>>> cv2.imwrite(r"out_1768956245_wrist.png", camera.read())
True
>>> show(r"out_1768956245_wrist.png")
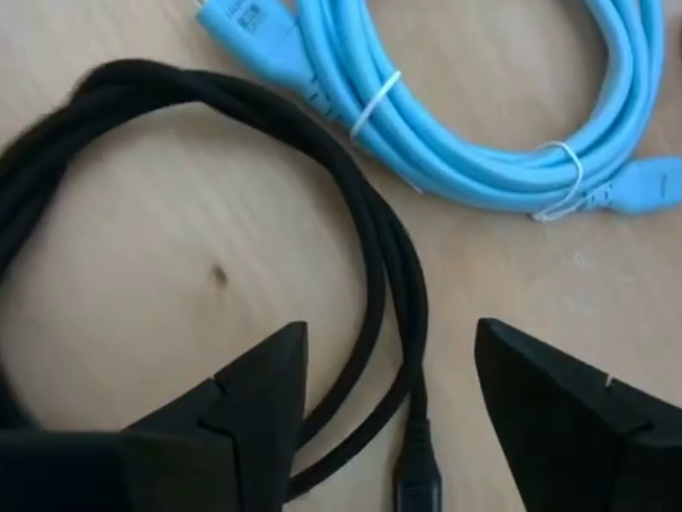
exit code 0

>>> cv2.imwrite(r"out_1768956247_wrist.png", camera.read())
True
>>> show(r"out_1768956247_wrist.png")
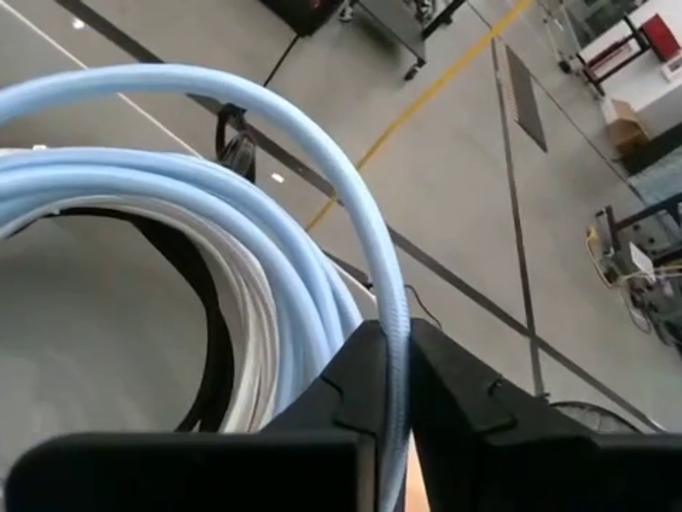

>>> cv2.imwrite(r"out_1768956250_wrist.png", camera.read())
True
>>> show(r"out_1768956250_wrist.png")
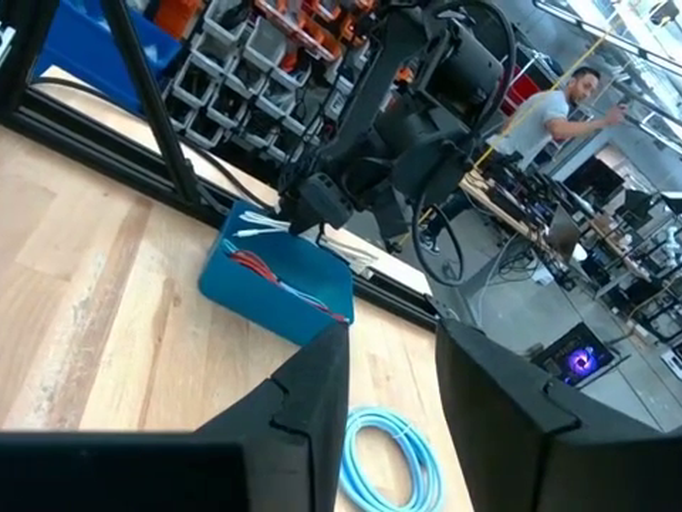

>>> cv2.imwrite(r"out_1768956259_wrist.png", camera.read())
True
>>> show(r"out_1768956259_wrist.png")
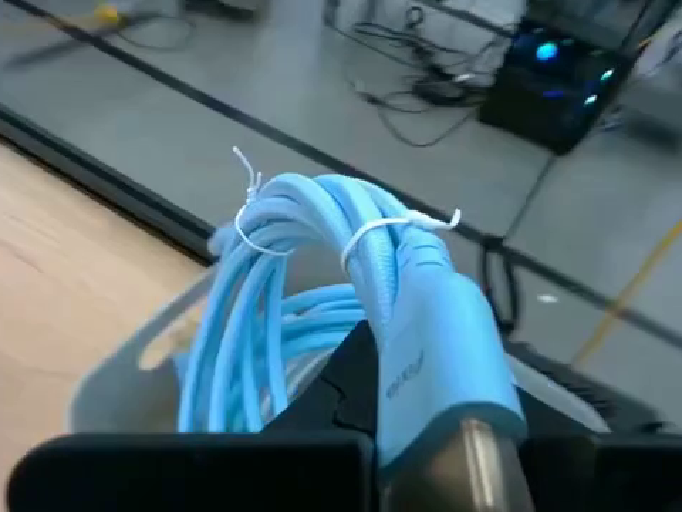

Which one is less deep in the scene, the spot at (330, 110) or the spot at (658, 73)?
the spot at (330, 110)
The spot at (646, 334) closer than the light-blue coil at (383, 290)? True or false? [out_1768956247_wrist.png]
false
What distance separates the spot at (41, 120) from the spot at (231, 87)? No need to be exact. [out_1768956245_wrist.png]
2 in
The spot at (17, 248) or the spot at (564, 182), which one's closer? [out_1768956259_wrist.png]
the spot at (17, 248)
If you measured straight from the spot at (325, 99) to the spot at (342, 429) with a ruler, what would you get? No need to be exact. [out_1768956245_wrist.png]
4 in
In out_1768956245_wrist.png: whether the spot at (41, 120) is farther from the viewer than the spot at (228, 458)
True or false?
true
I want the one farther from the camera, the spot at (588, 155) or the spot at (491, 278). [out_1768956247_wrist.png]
the spot at (588, 155)
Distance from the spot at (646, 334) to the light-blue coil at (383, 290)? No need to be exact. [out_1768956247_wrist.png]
152 in
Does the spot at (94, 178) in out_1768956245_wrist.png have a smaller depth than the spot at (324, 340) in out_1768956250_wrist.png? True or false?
false
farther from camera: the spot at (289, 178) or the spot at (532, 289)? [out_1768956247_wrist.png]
the spot at (532, 289)
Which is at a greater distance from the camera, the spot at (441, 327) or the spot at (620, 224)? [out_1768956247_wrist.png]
the spot at (620, 224)
